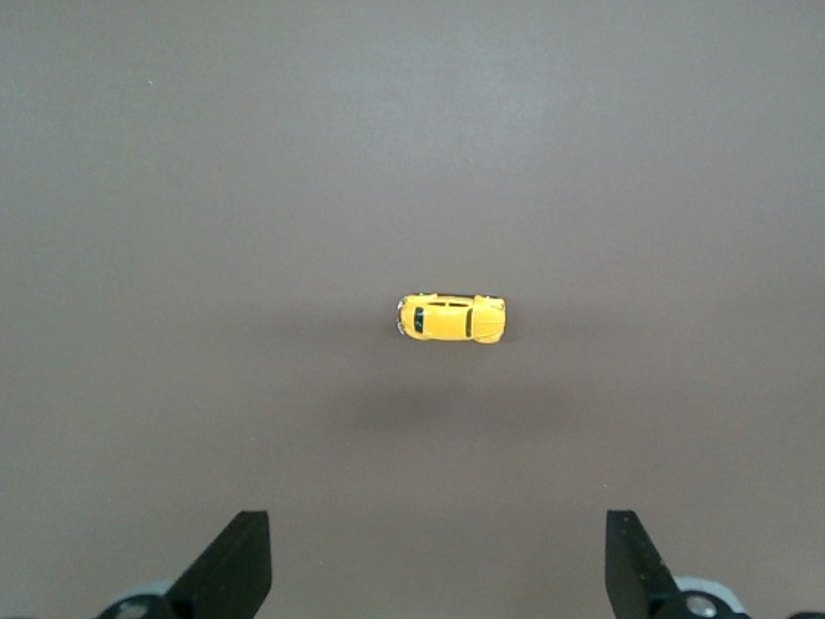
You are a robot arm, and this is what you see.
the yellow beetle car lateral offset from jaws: 3.7 centimetres left
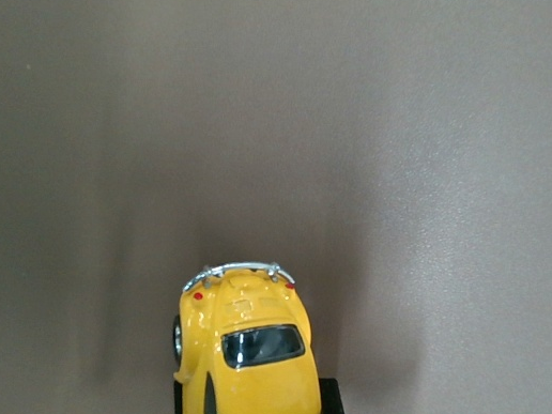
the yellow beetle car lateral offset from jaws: 0.6 centimetres left
